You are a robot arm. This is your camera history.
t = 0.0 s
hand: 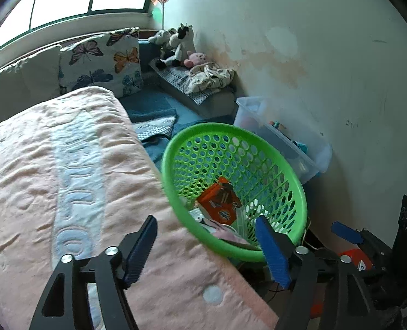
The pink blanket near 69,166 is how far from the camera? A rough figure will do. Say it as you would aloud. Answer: Twenty centimetres.
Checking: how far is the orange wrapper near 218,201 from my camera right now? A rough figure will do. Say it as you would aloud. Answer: Thirty-seven centimetres.
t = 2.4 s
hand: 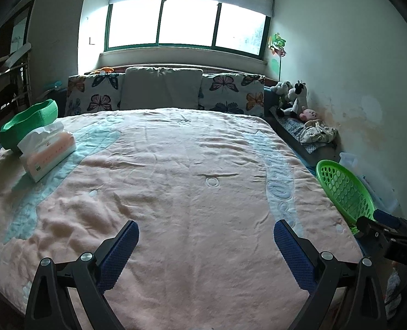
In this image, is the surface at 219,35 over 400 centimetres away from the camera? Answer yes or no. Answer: No.
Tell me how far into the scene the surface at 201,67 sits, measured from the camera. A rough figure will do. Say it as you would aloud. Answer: One hundred fifty-one centimetres.
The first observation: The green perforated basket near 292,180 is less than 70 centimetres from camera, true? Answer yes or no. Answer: Yes.
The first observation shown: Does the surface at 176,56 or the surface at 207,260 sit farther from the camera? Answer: The surface at 176,56.
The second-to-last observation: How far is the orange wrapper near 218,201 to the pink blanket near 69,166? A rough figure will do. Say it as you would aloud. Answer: Thirty-one centimetres.
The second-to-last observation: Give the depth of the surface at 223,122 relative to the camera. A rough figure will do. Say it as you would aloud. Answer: Ninety-seven centimetres.
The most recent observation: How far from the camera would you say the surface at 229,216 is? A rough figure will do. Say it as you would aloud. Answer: Twenty-six centimetres.
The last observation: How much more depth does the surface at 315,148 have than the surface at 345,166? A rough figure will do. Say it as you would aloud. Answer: Thirty-two centimetres.
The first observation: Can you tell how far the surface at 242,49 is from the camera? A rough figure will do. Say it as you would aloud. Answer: Eighty-two centimetres.
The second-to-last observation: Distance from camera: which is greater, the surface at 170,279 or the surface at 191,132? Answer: The surface at 191,132.
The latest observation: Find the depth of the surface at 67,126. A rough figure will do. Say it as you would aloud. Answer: Forty-six centimetres.
